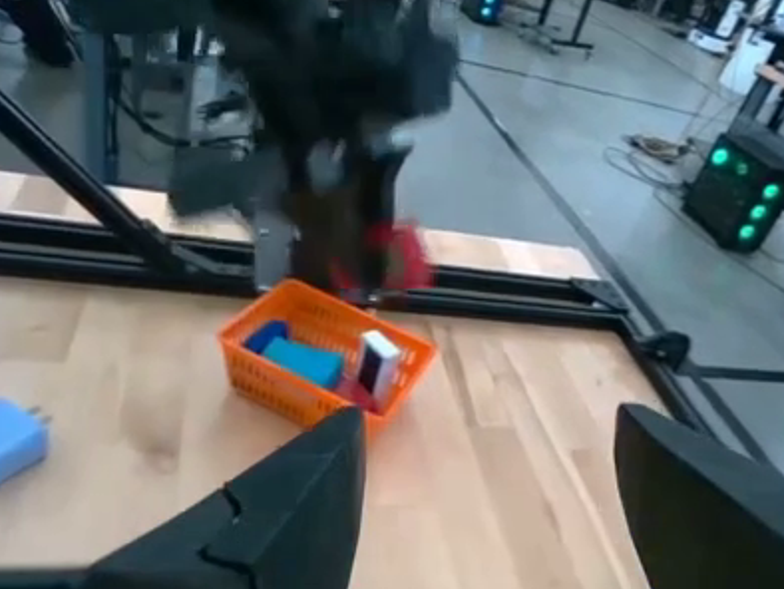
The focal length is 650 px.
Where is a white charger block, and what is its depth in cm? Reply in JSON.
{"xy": [381, 351], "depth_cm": 52.5}
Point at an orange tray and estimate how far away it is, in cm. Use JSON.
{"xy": [327, 321], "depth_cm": 58.5}
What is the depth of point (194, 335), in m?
0.57
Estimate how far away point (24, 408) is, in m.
0.46
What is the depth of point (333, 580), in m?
0.08
